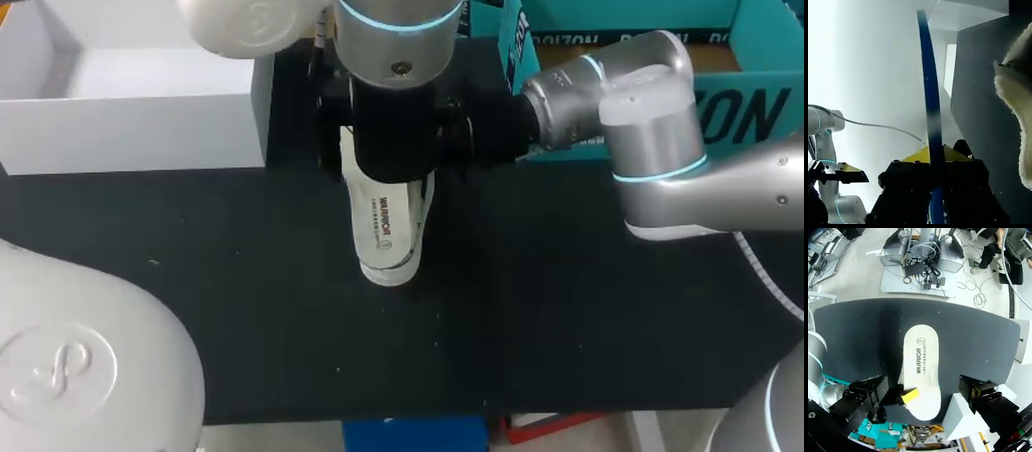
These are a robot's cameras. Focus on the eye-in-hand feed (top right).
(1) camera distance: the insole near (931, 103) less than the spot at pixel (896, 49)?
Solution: yes
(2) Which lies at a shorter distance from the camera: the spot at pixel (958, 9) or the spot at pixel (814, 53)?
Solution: That would be the spot at pixel (958, 9).
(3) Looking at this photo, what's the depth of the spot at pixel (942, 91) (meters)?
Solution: The depth is 1.59 m.
